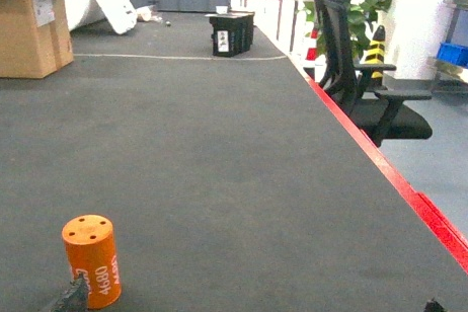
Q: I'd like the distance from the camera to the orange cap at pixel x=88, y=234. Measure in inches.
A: 14.0 inches.
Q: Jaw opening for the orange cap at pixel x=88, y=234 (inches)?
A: 1.6 inches.
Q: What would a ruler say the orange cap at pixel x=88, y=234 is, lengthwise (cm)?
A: 8.8 centimeters.
